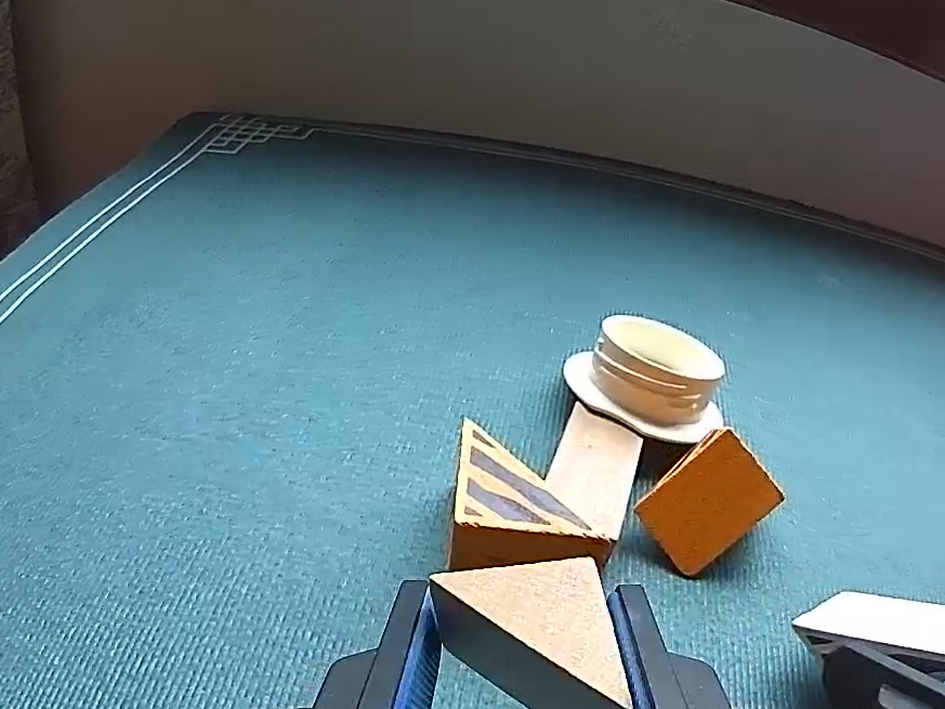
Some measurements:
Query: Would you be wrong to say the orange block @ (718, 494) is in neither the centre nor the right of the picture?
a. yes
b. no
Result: a
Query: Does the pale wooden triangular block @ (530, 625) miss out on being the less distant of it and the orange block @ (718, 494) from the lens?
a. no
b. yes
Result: a
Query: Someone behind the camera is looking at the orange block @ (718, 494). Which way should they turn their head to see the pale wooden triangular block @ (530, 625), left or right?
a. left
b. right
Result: a
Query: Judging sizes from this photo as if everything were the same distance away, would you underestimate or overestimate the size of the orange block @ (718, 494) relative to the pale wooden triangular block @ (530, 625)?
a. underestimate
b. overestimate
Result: a
